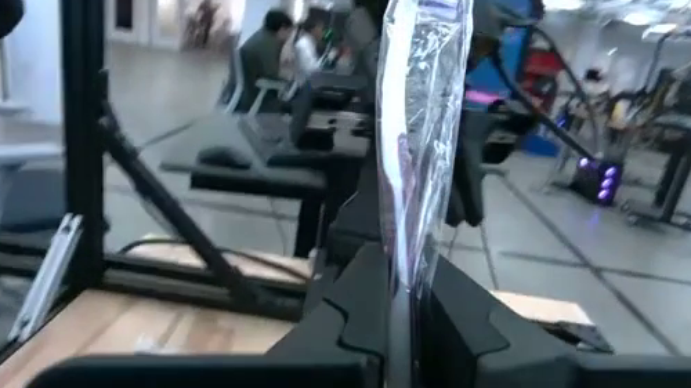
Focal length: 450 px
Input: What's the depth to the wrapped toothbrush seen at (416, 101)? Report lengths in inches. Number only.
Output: 3.9
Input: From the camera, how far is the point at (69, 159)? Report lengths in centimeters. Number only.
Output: 54.3
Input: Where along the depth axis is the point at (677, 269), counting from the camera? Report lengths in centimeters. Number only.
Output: 327.4
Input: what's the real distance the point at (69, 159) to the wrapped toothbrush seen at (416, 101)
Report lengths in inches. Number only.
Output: 22.2
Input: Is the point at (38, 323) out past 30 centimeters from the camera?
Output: Yes
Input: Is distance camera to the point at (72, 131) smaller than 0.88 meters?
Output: Yes
